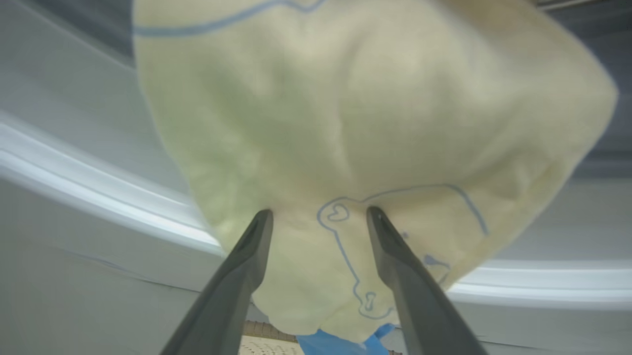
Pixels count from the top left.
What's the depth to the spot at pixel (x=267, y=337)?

19.9 centimeters

